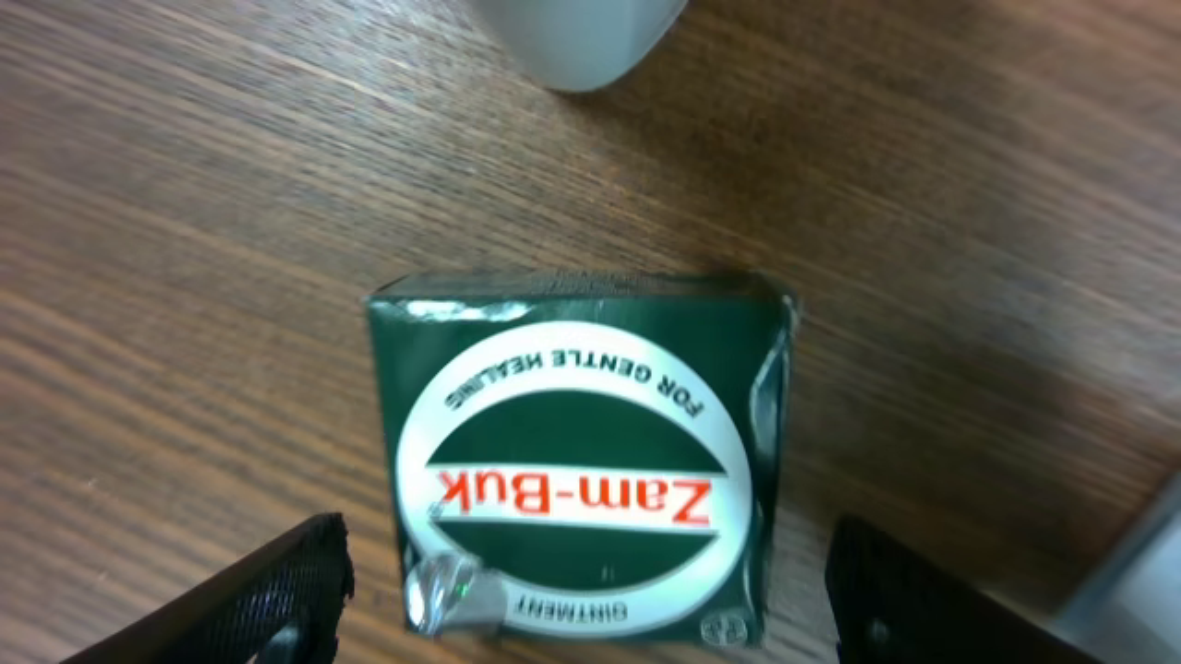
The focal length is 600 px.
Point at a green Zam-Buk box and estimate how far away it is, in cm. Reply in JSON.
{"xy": [584, 388], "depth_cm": 8.9}
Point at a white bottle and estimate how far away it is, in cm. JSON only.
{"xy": [576, 39], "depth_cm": 10.3}
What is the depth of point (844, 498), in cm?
12.1
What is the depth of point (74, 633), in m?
0.140
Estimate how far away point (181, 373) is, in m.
0.122
